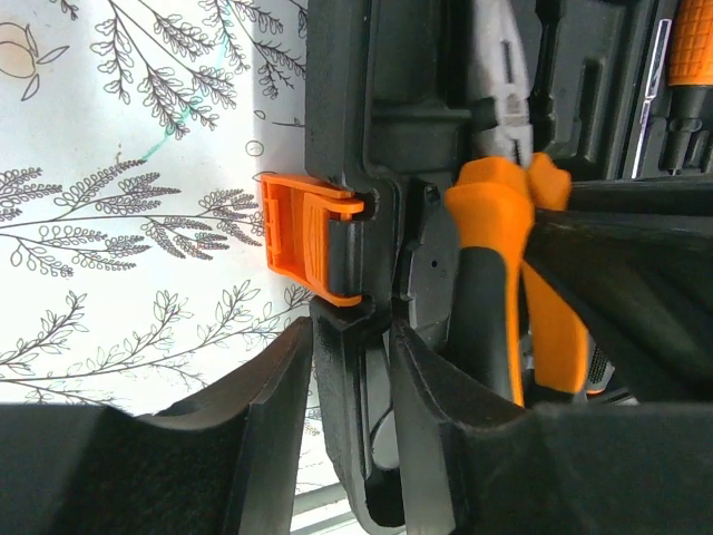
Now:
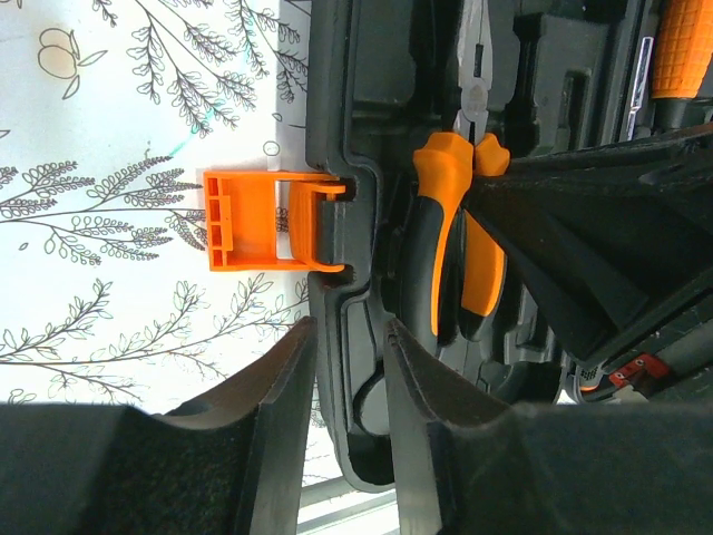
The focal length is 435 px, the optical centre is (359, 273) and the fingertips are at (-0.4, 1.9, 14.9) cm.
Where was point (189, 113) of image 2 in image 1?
[163, 112]
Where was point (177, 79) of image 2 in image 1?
[148, 76]
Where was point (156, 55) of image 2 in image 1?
[124, 50]
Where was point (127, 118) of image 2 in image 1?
[95, 120]
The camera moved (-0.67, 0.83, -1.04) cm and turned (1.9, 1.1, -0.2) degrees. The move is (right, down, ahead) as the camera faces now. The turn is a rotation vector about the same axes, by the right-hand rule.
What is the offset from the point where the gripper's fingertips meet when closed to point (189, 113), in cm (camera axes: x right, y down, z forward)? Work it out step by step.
In image 1: (163, 112)
Lens distortion: small
Without the rotation = (163, 112) rotated by (-1.9, -1.1, 0.2) degrees = (156, 126)
Shift in x = 156 - 189 = -33 px
Pixels from centre = 156 - 359 = -203 px
Depth = (focal length * move right - pixels from centre * move ahead) / shift = (435 * (-0.67) - (-203) * (-1.04)) / (-33) = (-291.45 - 211.12) / (-33) = -502.57 / (-33) = 15.2 cm
Right of the camera = (x - centre x) * depth / focal length = (189 - 359) * 15.2 / 435 = -5.9 cm
Down from the camera = (y - centre y) * depth / focal length = (113 - 273) * 15.2 / 435 = -5.6 cm
From the fingertips = (right, down, depth) - fingertips = (-5.9, -5.6, 15.2) - (-0.4, 1.9, 14.9) = (-5.5, -7.5, 0.3) cm
If I closed now, would that point be between the fingertips? no
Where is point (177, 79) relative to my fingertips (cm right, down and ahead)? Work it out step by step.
In image 1: (148, 76)
Lens distortion: small
Without the rotation = (148, 76) rotated by (-1.9, -1.1, 0.2) degrees = (141, 91)
Shift in x = 141 - 177 = -36 px
Pixels from centre = 141 - 359 = -218 px
Depth = (focal length * move right - pixels from centre * move ahead) / shift = (435 * (-0.67) - (-218) * (-1.04)) / (-36) = (-291.45 - 226.72) / (-36) = -518.17 / (-36) = 14.4 cm
Right of the camera = (x - centre x) * depth / focal length = (177 - 359) * 14.4 / 435 = -6.0 cm
Down from the camera = (y - centre y) * depth / focal length = (79 - 273) * 14.4 / 435 = -6.4 cm
From the fingertips = (right, down, depth) - fingertips = (-6.0, -6.4, 14.4) - (-0.4, 1.9, 14.9) = (-5.6, -8.3, -0.5) cm
If I closed now, would that point be between the fingertips? no
